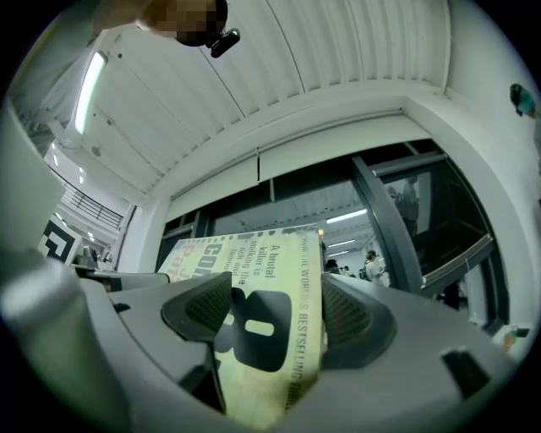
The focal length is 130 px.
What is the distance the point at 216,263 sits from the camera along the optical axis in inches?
4.62

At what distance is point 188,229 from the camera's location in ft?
4.095

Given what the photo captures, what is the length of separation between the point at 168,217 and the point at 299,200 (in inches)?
99.03

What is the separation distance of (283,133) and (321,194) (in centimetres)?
187.6

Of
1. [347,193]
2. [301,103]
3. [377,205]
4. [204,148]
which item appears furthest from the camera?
[347,193]

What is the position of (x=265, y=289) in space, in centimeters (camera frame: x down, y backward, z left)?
(5.9, -9.2, 0.7)

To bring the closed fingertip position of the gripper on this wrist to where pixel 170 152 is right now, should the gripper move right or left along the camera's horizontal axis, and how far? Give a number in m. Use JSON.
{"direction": "left", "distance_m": 1.476}

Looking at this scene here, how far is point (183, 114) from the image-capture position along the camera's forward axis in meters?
1.037

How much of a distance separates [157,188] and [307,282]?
2.504m

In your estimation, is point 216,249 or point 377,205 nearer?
point 216,249

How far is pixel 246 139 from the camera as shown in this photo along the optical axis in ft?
3.830

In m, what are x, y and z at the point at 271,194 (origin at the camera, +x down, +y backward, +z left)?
(-0.198, -1.266, 0.032)

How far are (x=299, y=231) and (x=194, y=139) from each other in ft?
6.178

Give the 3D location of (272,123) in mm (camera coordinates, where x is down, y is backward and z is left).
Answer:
(-855, -1054, 23)

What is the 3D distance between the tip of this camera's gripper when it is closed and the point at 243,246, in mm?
34

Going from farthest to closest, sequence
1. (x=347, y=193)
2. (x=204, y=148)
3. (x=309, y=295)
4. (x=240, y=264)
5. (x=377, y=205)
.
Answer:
(x=347, y=193) > (x=204, y=148) > (x=377, y=205) > (x=240, y=264) > (x=309, y=295)

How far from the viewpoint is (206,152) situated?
1.292 meters

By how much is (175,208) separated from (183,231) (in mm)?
505

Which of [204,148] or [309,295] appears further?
[204,148]

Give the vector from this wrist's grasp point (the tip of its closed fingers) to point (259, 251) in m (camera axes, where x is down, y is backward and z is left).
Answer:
(-0.020, -0.004, 0.006)

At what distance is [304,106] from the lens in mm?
944

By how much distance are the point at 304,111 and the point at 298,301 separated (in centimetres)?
135.9

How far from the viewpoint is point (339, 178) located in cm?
105.8

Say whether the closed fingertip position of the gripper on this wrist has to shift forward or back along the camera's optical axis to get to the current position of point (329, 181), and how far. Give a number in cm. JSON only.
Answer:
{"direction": "forward", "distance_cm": 98.1}

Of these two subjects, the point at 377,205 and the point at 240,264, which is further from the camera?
the point at 377,205

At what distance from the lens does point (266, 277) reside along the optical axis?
0.318ft

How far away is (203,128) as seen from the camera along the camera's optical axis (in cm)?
124.0
